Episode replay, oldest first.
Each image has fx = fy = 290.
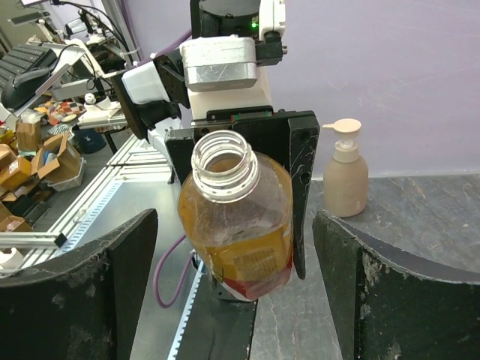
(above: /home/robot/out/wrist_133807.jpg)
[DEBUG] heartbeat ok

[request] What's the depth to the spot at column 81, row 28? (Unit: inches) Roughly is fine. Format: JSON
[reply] {"estimate_in": 145}
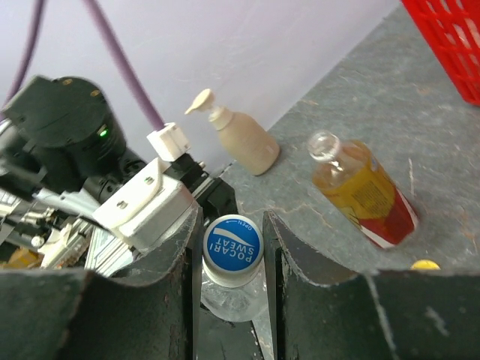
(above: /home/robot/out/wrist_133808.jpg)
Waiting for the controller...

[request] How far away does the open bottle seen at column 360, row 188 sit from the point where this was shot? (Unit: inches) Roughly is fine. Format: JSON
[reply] {"estimate_in": 12}
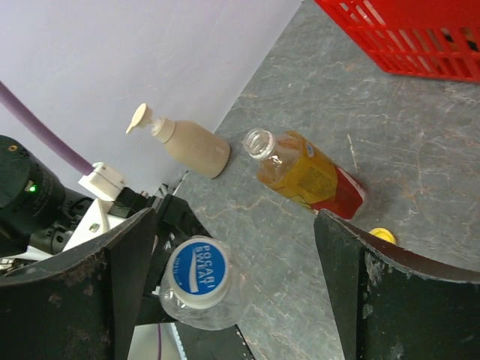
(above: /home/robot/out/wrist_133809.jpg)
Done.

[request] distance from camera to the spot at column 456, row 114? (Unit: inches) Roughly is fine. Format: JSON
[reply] {"estimate_in": 13}
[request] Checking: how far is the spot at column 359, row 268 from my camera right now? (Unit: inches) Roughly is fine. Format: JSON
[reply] {"estimate_in": 4}
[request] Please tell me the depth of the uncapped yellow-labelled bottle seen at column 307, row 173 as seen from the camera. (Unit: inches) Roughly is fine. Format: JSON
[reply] {"estimate_in": 12}
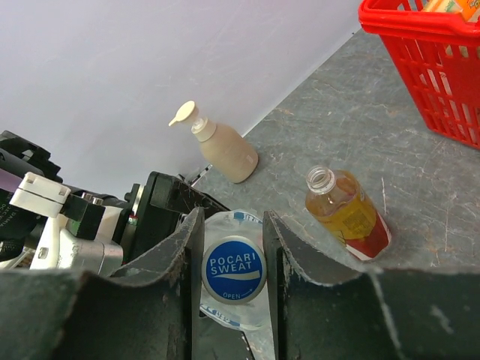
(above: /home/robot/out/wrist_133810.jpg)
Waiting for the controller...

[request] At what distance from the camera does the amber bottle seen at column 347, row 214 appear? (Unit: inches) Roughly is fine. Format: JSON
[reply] {"estimate_in": 13}
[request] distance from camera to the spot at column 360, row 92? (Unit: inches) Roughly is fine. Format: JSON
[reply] {"estimate_in": 24}
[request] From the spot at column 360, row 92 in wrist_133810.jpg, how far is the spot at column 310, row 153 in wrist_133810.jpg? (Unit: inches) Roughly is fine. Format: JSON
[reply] {"estimate_in": 6}
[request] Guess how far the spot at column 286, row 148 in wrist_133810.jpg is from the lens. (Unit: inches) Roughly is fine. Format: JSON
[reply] {"estimate_in": 25}
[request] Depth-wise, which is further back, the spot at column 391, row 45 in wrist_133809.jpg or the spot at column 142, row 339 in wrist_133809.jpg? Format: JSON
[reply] {"estimate": "spot at column 142, row 339 in wrist_133809.jpg"}
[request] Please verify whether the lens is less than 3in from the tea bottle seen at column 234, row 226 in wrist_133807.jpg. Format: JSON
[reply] {"estimate": false}
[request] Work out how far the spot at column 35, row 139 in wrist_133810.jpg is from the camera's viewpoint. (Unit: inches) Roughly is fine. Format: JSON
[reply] {"estimate_in": 25}
